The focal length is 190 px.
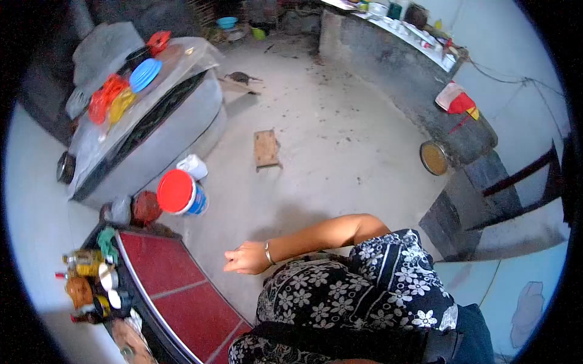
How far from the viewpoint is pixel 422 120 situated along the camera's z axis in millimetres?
1450

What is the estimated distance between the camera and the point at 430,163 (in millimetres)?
1449

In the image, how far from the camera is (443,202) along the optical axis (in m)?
1.389

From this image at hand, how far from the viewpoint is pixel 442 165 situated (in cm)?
142.3

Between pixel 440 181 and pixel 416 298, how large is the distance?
186.5cm

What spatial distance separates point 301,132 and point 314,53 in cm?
117.6

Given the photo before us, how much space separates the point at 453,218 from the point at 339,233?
76.77 inches

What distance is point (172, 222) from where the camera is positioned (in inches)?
49.51

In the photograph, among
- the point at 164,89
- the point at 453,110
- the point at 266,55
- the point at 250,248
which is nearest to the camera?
the point at 250,248

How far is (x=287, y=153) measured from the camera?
5.045 ft

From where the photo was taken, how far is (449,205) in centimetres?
139.6

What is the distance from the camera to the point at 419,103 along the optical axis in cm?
140.8

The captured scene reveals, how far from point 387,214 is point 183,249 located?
1647 mm

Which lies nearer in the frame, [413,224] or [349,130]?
[413,224]

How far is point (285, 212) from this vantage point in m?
1.395

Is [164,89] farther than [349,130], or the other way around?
[349,130]

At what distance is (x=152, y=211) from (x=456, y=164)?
9.286 ft

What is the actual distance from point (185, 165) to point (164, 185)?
0.238 m

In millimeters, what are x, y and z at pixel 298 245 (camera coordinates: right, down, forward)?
(16, 134, 369)

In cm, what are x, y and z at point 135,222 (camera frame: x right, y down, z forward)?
(-124.3, 33.8, 108.2)

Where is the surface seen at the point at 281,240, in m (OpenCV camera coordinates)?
(-0.018, 0.128, 0.384)

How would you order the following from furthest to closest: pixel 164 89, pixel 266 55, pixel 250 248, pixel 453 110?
pixel 266 55 → pixel 453 110 → pixel 164 89 → pixel 250 248
